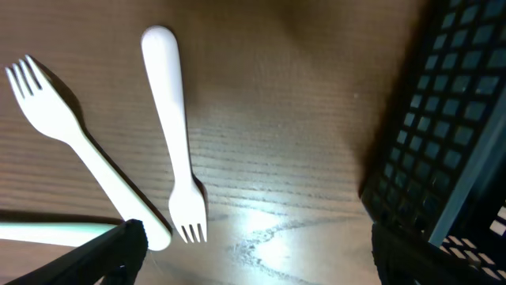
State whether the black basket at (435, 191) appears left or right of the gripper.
Right

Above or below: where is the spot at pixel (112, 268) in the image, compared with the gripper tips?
Below

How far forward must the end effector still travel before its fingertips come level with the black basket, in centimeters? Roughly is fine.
4 centimetres

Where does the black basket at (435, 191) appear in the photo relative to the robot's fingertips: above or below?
Above

